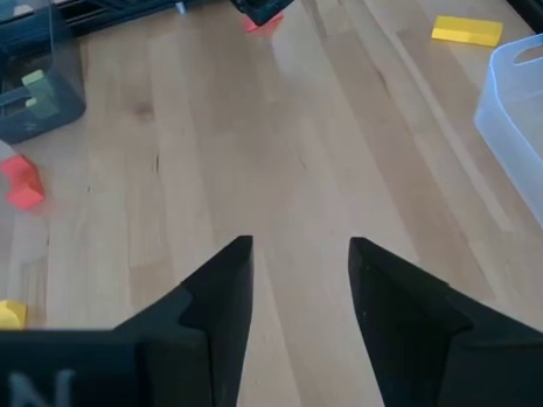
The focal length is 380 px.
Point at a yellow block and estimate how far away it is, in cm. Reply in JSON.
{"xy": [463, 29], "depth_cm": 45.6}
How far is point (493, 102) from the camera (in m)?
0.36
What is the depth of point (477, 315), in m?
0.06
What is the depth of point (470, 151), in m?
0.40
